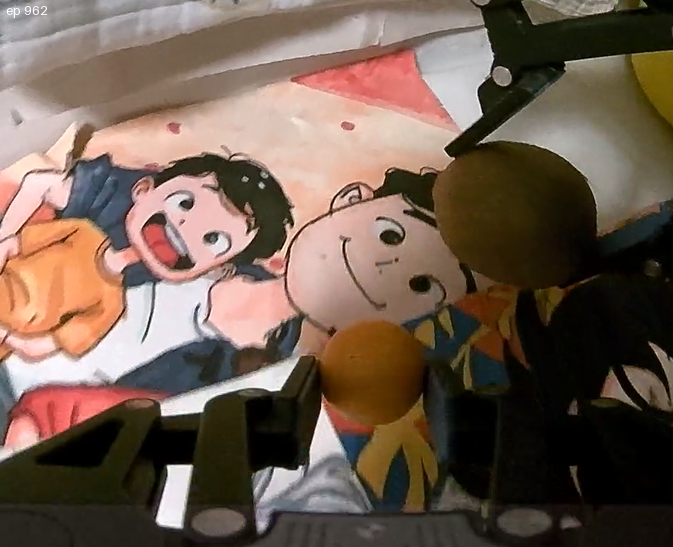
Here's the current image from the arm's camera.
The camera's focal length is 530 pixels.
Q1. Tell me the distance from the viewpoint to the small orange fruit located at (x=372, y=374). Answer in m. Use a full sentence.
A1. The estimated depth of the small orange fruit located at (x=372, y=374) from the camera is 0.151 meters.

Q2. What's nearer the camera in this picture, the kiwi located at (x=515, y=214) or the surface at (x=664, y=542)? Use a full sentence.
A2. Measured from the camera, the closer of the kiwi located at (x=515, y=214) and the surface at (x=664, y=542) is the surface at (x=664, y=542).

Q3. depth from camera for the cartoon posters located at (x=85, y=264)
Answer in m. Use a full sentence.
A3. The scene depth at the cartoon posters located at (x=85, y=264) is 0.221 meters.

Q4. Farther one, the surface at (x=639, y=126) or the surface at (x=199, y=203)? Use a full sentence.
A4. Of the surface at (x=639, y=126) and the surface at (x=199, y=203), the one sitting further away is the surface at (x=639, y=126).

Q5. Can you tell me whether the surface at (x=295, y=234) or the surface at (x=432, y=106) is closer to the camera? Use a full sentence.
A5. Looking at the surface at (x=295, y=234) and the surface at (x=432, y=106), the camera sits closer to the surface at (x=295, y=234).

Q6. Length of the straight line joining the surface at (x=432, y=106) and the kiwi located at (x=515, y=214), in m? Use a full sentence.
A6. The distance from the surface at (x=432, y=106) to the kiwi located at (x=515, y=214) is 0.146 meters.

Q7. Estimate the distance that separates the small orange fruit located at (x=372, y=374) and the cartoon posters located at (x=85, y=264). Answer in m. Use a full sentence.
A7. In the real scene, the small orange fruit located at (x=372, y=374) and the cartoon posters located at (x=85, y=264) are separated by 0.148 meters, point to point.

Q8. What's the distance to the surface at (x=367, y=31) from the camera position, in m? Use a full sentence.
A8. The scene depth at the surface at (x=367, y=31) is 0.260 meters.

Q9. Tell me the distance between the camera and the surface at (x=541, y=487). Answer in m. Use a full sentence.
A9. Seen from the camera, the surface at (x=541, y=487) lies at a depth of 0.068 meters.

